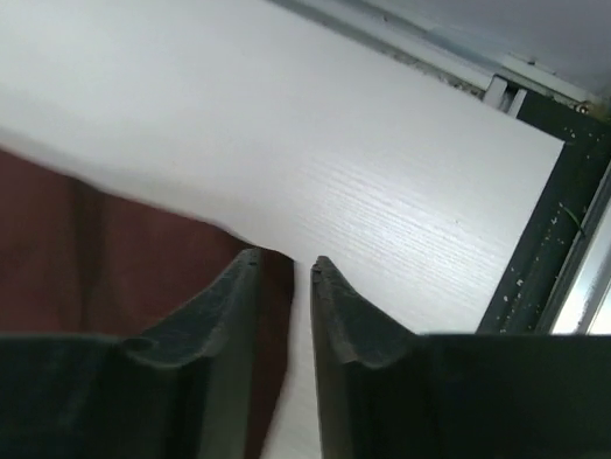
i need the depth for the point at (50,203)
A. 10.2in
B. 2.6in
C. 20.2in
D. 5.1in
A
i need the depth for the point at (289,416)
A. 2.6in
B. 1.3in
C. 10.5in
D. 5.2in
C
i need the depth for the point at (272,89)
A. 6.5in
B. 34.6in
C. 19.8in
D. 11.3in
D
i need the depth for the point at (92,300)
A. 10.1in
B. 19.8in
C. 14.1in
A
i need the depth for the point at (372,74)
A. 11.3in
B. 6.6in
A
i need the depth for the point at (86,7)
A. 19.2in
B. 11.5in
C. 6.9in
B
